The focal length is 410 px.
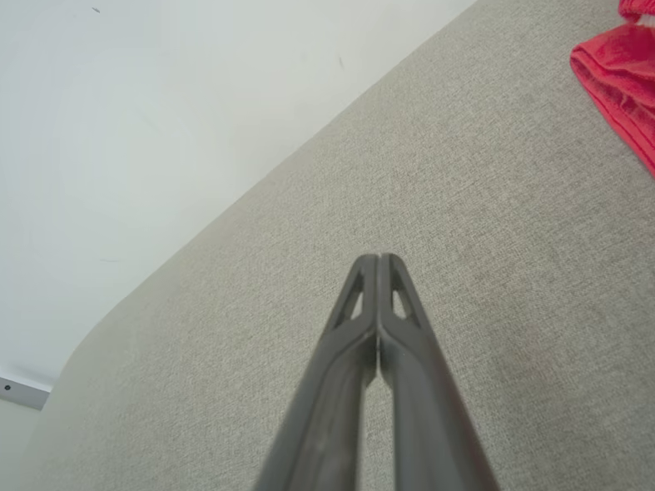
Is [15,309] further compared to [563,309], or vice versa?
[15,309]

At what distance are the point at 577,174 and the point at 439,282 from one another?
78 mm

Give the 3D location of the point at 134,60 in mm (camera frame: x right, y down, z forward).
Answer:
(-246, -238, 548)

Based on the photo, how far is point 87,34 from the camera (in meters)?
0.529

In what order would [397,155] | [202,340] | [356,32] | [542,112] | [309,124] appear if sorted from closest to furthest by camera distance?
[542,112] < [397,155] < [202,340] < [356,32] < [309,124]

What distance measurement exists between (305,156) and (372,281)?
325mm

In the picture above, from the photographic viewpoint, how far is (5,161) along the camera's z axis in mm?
659

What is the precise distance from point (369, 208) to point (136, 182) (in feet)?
1.741

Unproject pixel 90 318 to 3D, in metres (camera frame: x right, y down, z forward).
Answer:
(-0.473, 0.146, 0.906)

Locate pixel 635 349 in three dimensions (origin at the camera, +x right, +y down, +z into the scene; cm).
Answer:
(10.0, 3.5, 12.1)

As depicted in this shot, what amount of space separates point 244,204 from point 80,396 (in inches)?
10.46

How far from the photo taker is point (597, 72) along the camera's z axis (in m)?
0.160

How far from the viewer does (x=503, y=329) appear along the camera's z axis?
15.6 cm

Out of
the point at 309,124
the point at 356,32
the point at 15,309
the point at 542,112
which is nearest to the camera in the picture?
the point at 542,112

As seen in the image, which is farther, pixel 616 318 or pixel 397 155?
pixel 397 155

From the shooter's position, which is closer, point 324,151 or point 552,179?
point 552,179

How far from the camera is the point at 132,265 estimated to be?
31.59 inches

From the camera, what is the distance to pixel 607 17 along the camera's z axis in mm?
195

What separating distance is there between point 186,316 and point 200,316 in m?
0.026

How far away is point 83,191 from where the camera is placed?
2.269ft

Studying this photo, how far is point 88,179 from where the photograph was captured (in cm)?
67.6

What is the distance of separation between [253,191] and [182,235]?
34.8 centimetres

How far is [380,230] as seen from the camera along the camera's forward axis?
238mm
